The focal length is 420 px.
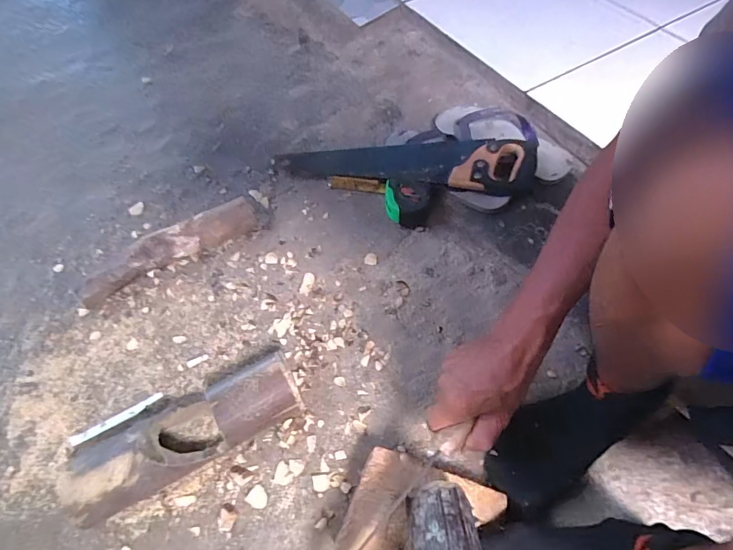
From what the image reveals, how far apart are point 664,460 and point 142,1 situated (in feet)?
4.645

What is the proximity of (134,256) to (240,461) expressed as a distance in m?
0.336

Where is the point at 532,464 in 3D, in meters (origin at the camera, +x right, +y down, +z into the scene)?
(0.192, 0.220, 0.488)

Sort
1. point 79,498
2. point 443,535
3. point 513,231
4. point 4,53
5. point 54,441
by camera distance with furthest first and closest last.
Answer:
point 4,53 > point 513,231 > point 54,441 > point 79,498 > point 443,535

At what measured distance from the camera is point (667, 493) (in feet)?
1.624

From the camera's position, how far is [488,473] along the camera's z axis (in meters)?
0.500

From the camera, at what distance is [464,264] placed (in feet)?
2.187

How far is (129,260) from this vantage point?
61.9 centimetres

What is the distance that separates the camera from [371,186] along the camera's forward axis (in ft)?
2.371

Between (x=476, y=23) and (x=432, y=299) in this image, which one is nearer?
(x=432, y=299)

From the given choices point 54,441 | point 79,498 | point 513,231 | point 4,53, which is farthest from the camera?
point 4,53

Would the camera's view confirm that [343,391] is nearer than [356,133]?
Yes

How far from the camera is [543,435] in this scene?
496 millimetres

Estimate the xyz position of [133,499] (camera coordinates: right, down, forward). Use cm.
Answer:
(-26.8, 25.9, 48.4)

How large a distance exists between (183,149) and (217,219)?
23.2cm

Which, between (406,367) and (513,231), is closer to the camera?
(406,367)

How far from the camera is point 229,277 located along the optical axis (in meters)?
0.662

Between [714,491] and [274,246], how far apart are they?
664 millimetres

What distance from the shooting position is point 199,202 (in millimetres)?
736

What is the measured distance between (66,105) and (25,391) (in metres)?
0.596

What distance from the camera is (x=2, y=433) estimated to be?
0.537 meters

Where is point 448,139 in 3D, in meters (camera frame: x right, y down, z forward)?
(0.145, -0.239, 0.741)

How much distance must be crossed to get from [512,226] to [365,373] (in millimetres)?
340
